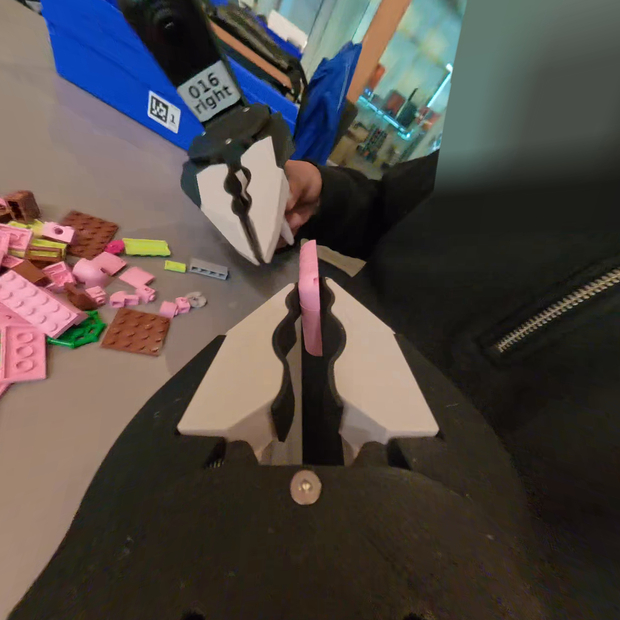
The surface at (268, 4) sits 476.6 cm from the camera.
From the viewpoint of this photo, the surface at (76, 161) is 25.1 cm away.
Along the camera's viewing axis, the surface at (390, 400) is 7.2 cm out.
